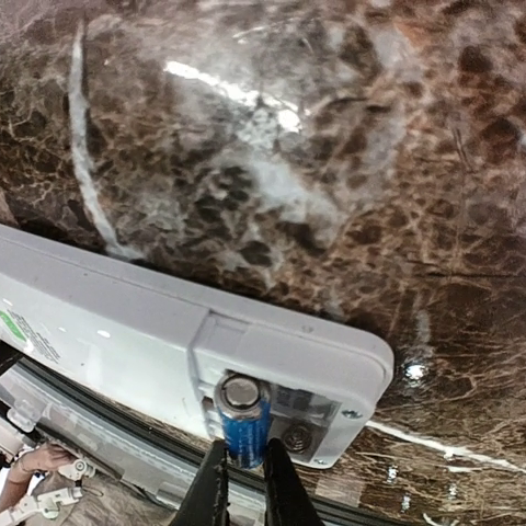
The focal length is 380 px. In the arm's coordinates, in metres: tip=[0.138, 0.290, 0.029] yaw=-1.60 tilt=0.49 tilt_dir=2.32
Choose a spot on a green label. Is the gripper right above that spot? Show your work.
Green label: at (10, 323)
Spot straight below the gripper: (266, 402)
Offset right in the image ~ -0.075 m
Offset up in the image ~ 0.024 m
Image right, in the arm's axes = (cos(yaw), sin(yaw)) = (cos(-1.60), sin(-1.60)) = (-0.029, -1.000)
Image up, in the arm's axes = (-sin(yaw), cos(yaw)) = (1.000, -0.029)
Move = offset right * image right + offset up * image up = -0.075 * (-0.029, -1.000) + 0.024 * (1.000, -0.029) = (0.026, 0.074) m
Target = tip + move = (0.138, 0.290) + (0.026, 0.074) = (0.164, 0.364) m
Distance to move = sqrt(0.026**2 + 0.074**2) = 0.078 m
Lined up (within 0.02 m)? 0.078 >= 0.02, so no
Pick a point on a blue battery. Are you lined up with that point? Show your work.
Blue battery: at (241, 397)
Spot straight below the gripper: (266, 402)
Offset right in the image ~ 0.000 m
Offset up in the image ~ 0.041 m
Image right, in the arm's axes = (cos(yaw), sin(yaw)) = (cos(-1.60), sin(-1.60)) = (-0.029, -1.000)
Image up, in the arm's axes = (-sin(yaw), cos(yaw)) = (1.000, -0.029)
Move = offset right * image right + offset up * image up = 0.000 * (-0.029, -1.000) + 0.041 * (1.000, -0.029) = (0.041, -0.001) m
Target = tip + move = (0.138, 0.290) + (0.041, -0.001) = (0.179, 0.289) m
Distance to move = sqrt(0.041**2 + (-0.001)**2) = 0.041 m
Lined up (within 0.02 m)? 0.041 >= 0.02, so no
